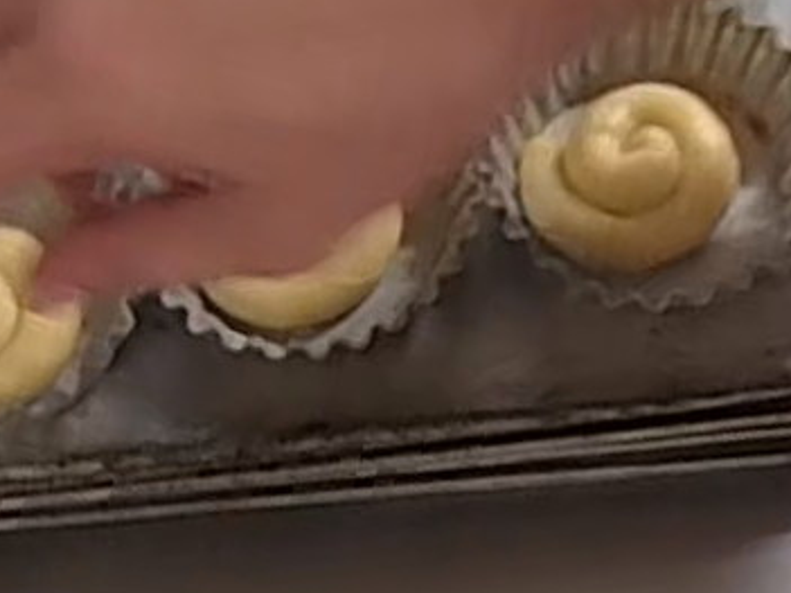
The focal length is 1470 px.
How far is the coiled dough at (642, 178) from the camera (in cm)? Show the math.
Opposite edges: (516, 178), (741, 178)
Actual span ≈ 6.5 cm
Span in the image = 741 − 516 = 225 px
Distance = focal length × actual span ÷ span in the image = 1470 × 6.5 ÷ 225 = 42.5 cm
